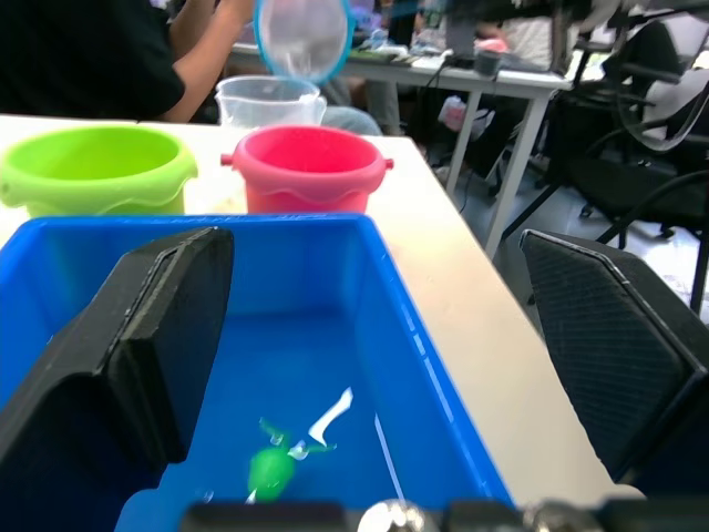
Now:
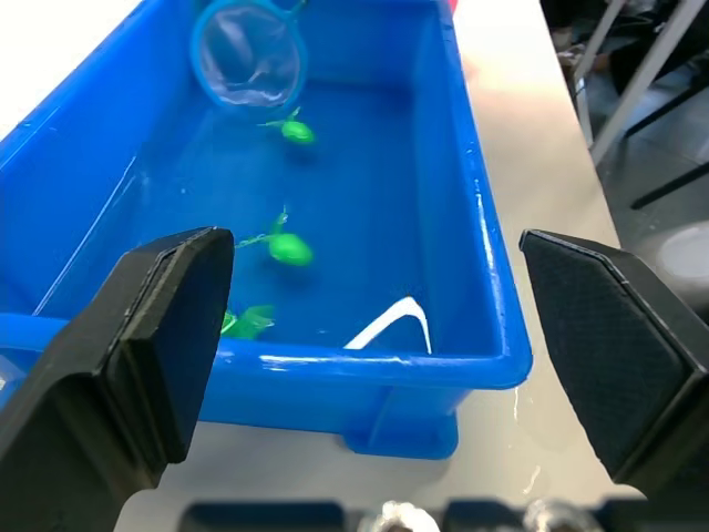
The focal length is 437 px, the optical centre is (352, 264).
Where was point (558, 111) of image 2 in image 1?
[484, 273]
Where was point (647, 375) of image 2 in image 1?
on the gripper
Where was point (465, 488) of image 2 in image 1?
out of view
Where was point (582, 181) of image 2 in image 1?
[541, 363]
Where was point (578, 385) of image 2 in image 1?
on the gripper
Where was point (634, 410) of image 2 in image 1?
on the gripper
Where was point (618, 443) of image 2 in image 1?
on the gripper
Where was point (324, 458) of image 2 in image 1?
out of view
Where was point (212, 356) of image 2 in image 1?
on the gripper
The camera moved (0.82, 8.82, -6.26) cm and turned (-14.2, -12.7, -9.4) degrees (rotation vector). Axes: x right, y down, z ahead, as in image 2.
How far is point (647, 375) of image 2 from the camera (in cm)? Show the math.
In image 1: it moves with the camera, so can't triangulate
Depth by eye ≈ 6.1 cm
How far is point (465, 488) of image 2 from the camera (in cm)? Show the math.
In image 1: out of view, so can't triangulate
Depth by eye ≈ 18.6 cm
